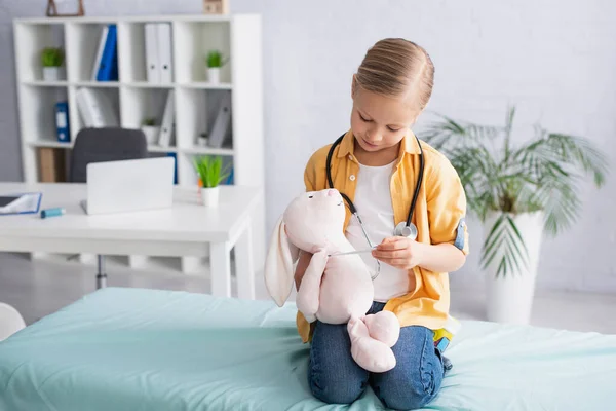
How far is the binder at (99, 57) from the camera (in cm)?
382.8
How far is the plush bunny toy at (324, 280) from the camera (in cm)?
159.5
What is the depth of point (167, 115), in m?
3.86
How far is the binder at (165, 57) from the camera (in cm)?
371.3
